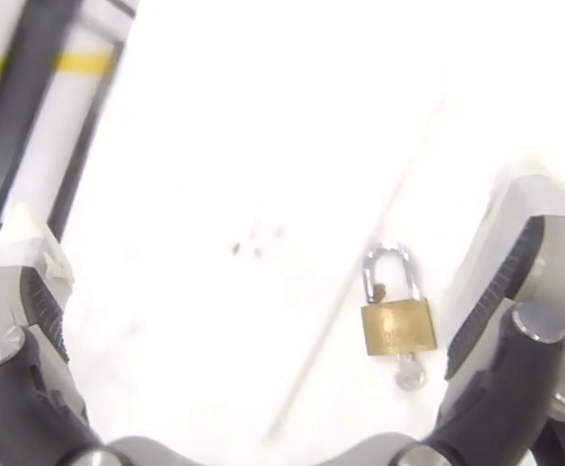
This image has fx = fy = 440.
- farthest of the small silver key at pixel column 407, row 374 and the surface at column 228, row 110: surface at column 228, row 110
- more distant: the surface at column 330, row 28 or the surface at column 137, row 453: surface at column 330, row 28
- straight-line distance the surface at column 276, row 48 to the small silver key at pixel column 407, row 374 (millimetres): 304
- further back: the surface at column 276, row 48 or the surface at column 519, row 44: surface at column 276, row 48
- the surface at column 137, row 453–the surface at column 330, row 28 distance (millimetres): 385
- lens-to-surface at column 392, row 97 distance (millimetres): 334
- the surface at column 250, row 380 distance to camera (millimetres): 364
